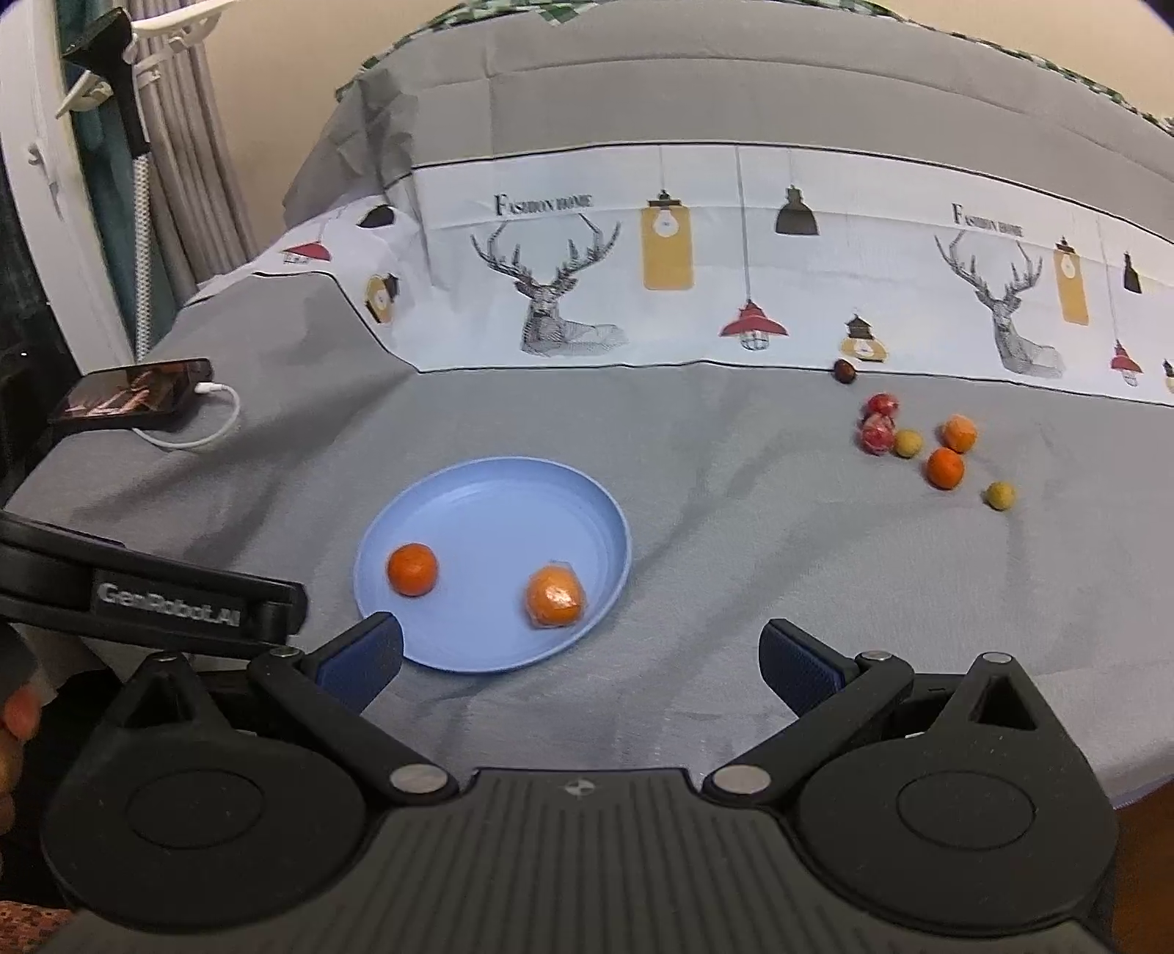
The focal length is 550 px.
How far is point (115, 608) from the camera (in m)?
0.089
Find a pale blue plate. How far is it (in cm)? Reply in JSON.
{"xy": [495, 518], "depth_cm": 43.7}
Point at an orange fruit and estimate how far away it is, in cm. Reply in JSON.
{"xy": [413, 568], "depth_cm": 37.6}
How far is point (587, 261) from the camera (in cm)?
66.2
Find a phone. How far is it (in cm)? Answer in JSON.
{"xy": [136, 395], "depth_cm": 33.3}
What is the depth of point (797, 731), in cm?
6.8
